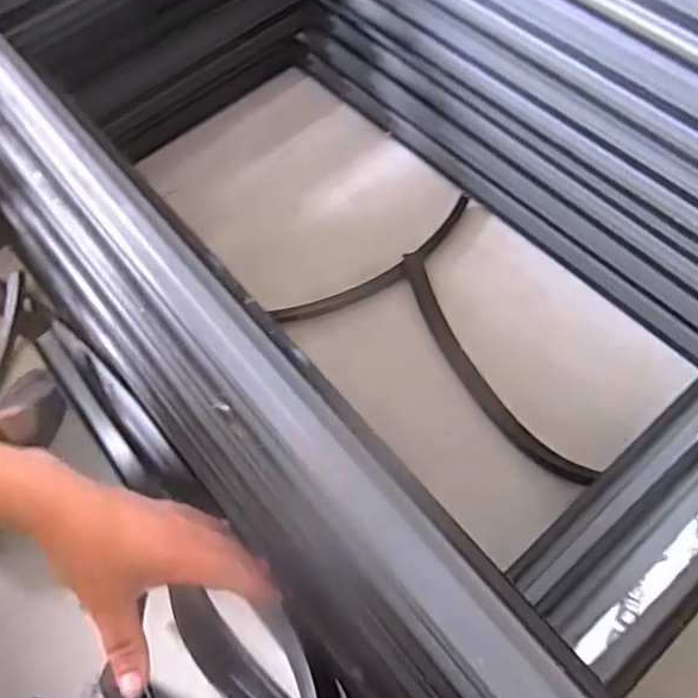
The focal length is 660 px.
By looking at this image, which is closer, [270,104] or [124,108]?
[124,108]

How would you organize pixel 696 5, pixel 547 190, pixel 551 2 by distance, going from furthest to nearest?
1. pixel 547 190
2. pixel 551 2
3. pixel 696 5

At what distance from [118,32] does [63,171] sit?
0.508 metres

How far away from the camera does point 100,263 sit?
2.152 feet

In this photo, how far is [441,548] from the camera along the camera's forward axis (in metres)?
0.437

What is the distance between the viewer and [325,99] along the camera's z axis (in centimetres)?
116.9

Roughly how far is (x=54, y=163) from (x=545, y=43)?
1.973 ft

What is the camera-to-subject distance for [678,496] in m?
0.525

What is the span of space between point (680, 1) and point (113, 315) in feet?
2.196

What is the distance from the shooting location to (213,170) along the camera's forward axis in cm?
109.6

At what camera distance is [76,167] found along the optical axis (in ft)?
1.967

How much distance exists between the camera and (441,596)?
44.1 cm

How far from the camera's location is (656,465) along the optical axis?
0.588 m

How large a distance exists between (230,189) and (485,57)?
449 millimetres

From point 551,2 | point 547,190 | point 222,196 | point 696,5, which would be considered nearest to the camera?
point 696,5

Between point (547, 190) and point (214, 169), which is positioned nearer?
point (547, 190)

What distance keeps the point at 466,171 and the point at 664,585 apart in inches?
28.61

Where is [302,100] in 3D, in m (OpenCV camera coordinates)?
(-0.083, -0.445, 1.165)

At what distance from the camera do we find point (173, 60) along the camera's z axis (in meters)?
1.041

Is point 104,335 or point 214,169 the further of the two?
point 214,169

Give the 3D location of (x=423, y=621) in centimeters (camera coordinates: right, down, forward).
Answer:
(5.0, 18.1, 45.0)

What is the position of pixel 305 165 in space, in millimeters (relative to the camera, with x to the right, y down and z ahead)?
(-74, -306, 1094)

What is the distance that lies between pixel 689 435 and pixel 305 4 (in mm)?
902
